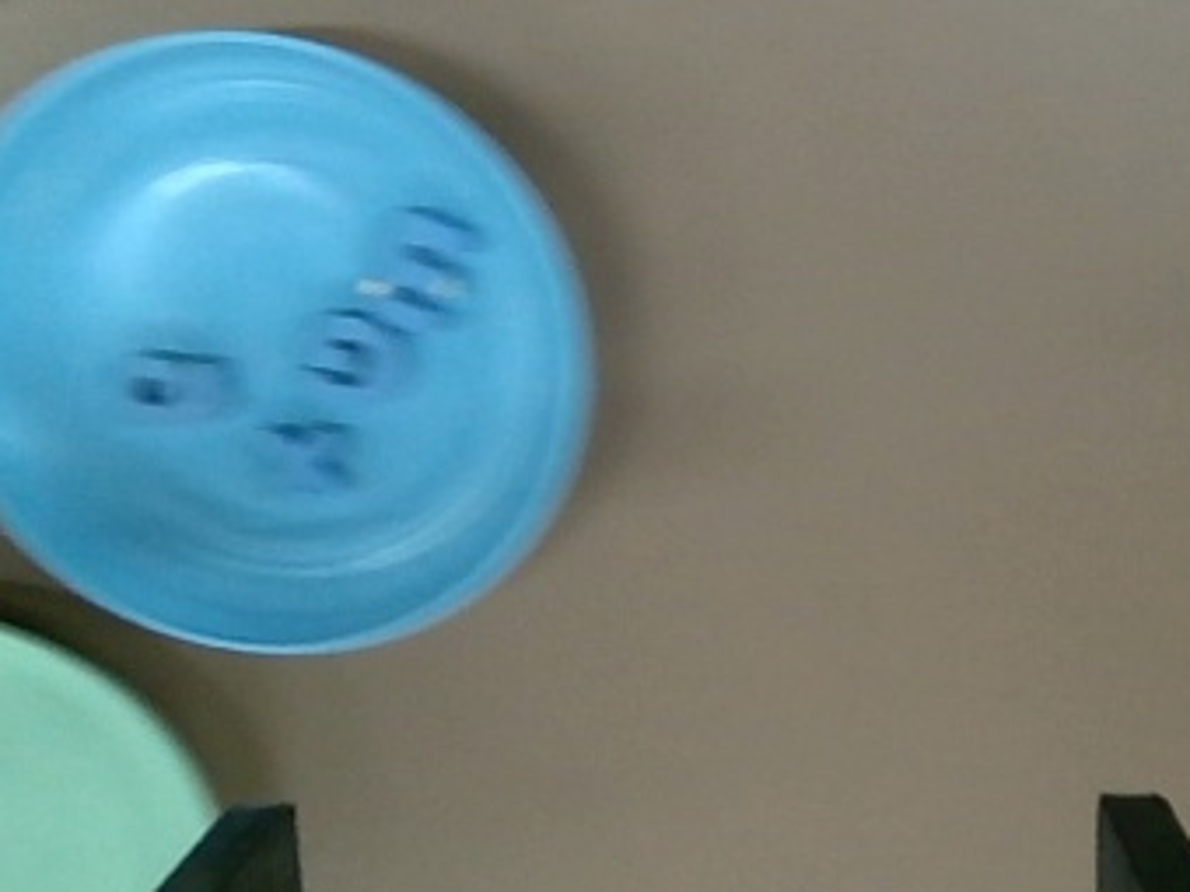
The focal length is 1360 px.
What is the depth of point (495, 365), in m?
0.437
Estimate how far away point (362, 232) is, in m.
0.424
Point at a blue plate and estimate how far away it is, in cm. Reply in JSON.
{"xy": [257, 344], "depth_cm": 43.4}
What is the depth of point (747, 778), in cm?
49.1
